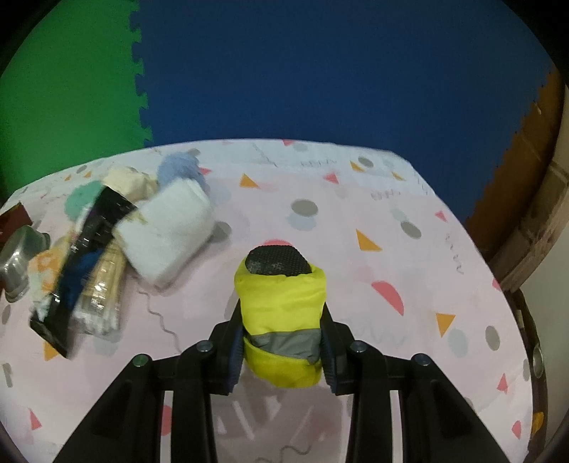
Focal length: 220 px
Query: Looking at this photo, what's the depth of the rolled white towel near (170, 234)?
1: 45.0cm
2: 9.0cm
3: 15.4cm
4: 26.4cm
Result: 3
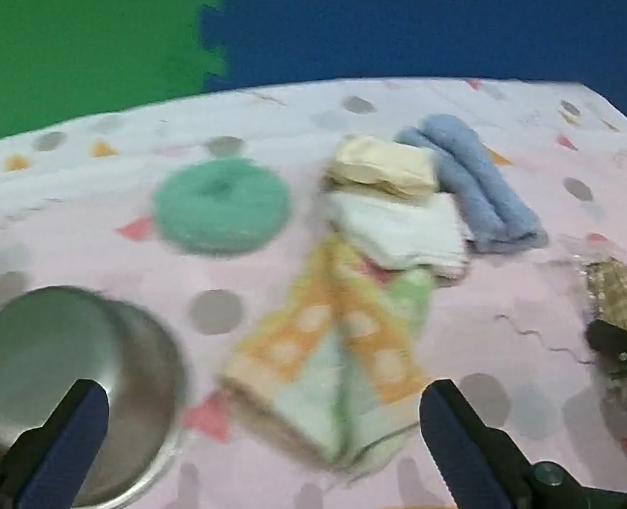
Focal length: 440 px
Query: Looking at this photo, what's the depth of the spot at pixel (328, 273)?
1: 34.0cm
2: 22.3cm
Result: 2
